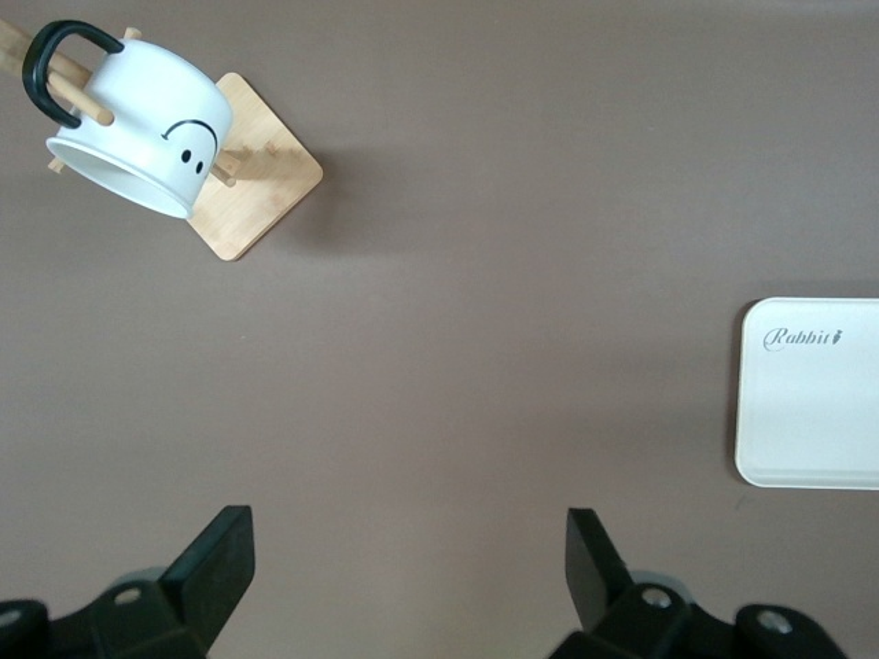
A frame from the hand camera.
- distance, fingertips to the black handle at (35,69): 34.3 centimeters.
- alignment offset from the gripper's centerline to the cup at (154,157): Left by 17.8 centimeters, up by 16.2 centimeters.
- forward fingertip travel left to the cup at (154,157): 19.4 centimeters.
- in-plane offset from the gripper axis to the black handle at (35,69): Left by 22.6 centimeters, up by 20.3 centimeters.
